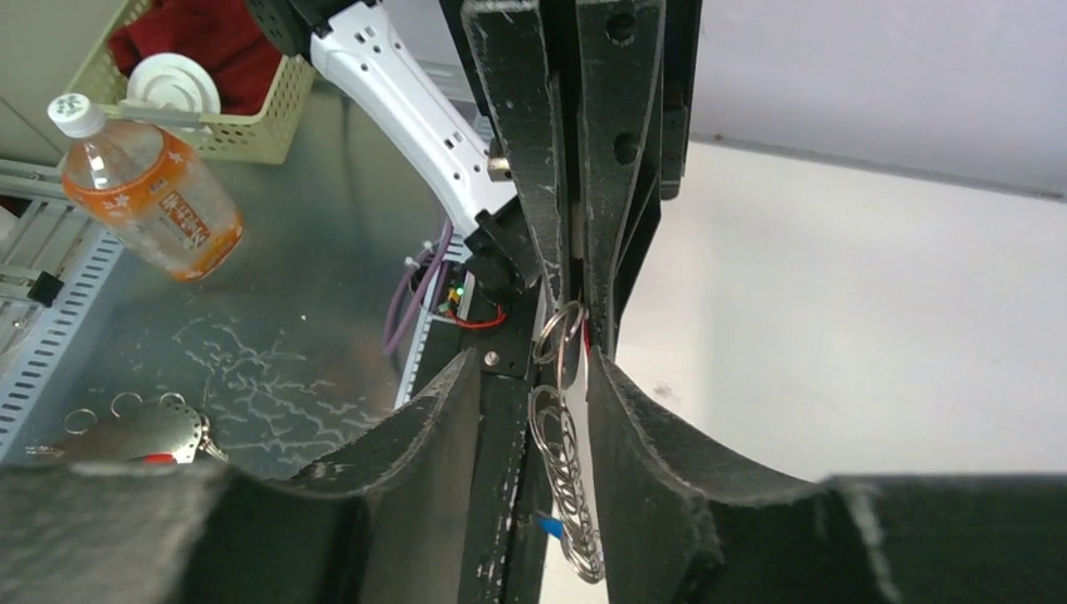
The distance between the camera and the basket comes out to 60 centimetres.
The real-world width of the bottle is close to 9 centimetres.
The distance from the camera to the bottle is 44 centimetres.
